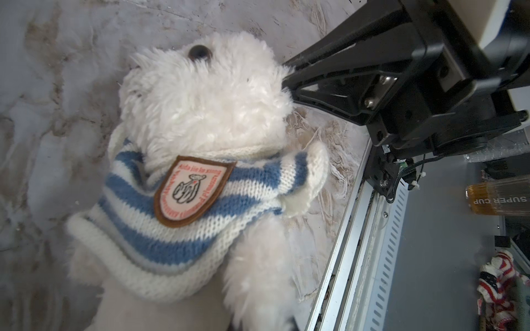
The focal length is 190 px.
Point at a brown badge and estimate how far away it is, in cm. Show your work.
Pixel: (190, 189)
Opposite edges: (168, 226), (207, 160)
Apparent span = √((207 - 168)² + (226 - 160)²) = 77 px
Real span ≈ 3.5 cm
Distance from the camera = focal length × real span / apparent span = 190 × 3.5 / 77 = 8.6 cm
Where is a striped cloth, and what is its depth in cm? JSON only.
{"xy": [164, 261], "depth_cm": 7.6}
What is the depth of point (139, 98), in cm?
10.7
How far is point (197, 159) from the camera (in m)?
0.100
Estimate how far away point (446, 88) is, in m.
0.105
